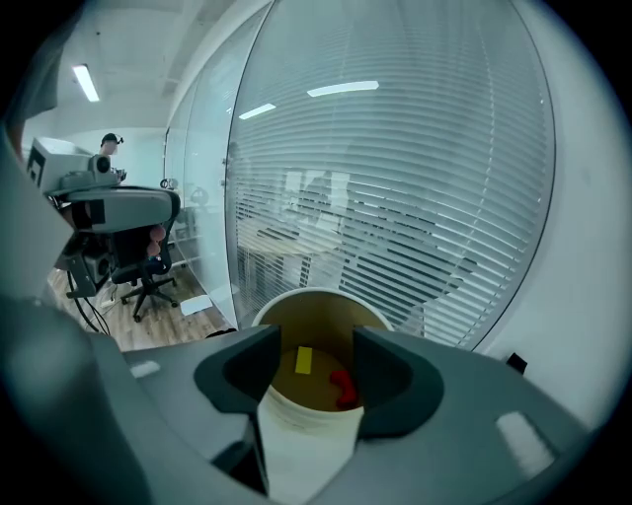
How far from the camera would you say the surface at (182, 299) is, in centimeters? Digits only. 109.5
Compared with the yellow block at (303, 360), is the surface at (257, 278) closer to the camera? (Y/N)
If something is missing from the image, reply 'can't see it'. N.
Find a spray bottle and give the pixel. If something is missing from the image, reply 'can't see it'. can't see it
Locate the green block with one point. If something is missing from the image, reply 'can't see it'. can't see it
